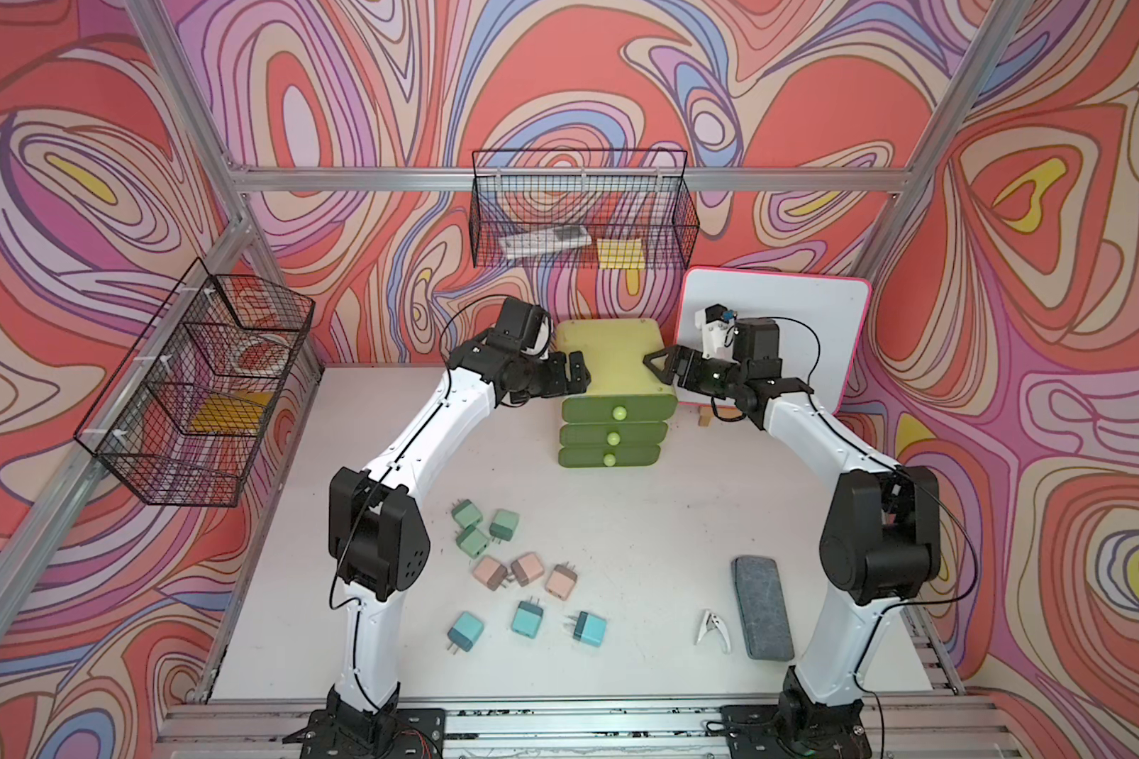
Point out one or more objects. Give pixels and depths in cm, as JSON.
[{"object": "green plug three", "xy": [471, 540], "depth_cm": 92.3}, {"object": "green plug one", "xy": [466, 513], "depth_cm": 96.1}, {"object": "green plug two", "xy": [504, 521], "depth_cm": 95.5}, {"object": "grey box in back basket", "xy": [531, 240], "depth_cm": 90.3}, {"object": "pink plug two", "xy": [530, 566], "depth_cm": 89.7}, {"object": "teal plug two", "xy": [527, 618], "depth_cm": 84.0}]
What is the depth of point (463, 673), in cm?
83.0
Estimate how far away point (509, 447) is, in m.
1.076
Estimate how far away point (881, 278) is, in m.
1.016
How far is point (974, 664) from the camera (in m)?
0.805
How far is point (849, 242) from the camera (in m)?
1.031
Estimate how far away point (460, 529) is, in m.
0.949
